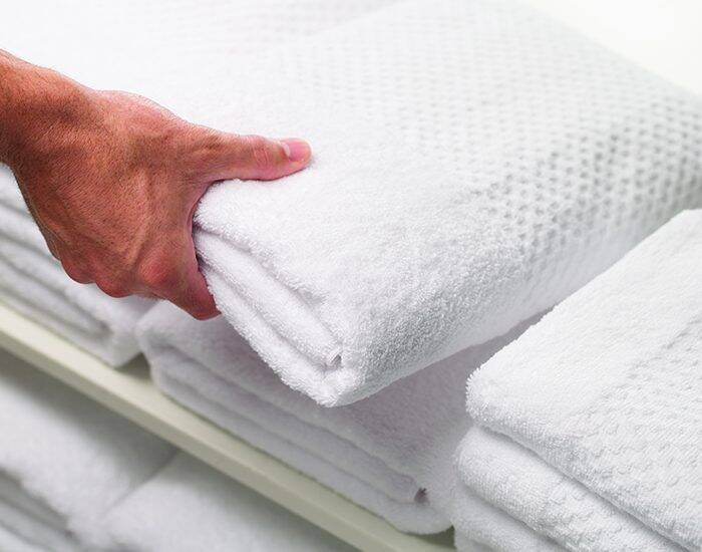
Q: Please tell me the depth of the white towel located at <319, 437> as seen from the camera.
1: 99.3 centimeters 2: 464.0 centimeters 3: 45.9 centimeters 4: 214.6 centimeters
A: 1
